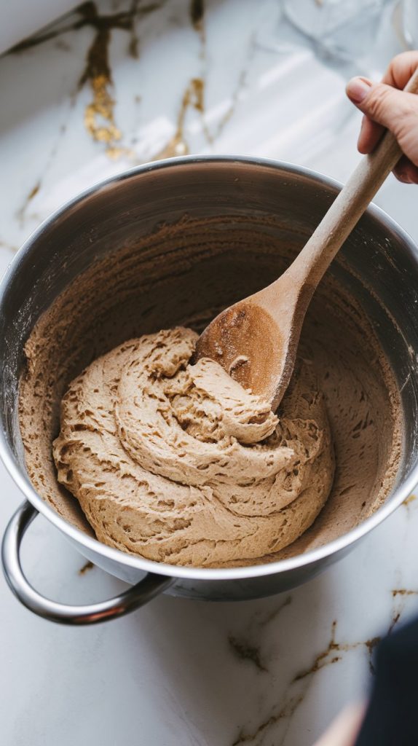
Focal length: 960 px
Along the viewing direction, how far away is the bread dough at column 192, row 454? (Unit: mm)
approx. 583 mm

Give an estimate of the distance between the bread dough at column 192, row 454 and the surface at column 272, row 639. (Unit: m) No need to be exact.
approx. 0.13 m

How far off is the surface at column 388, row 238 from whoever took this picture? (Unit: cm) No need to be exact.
approx. 57 cm

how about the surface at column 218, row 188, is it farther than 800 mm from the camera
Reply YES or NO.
NO

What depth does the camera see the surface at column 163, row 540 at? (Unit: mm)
approx. 567 mm

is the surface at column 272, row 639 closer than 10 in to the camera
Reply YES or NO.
NO

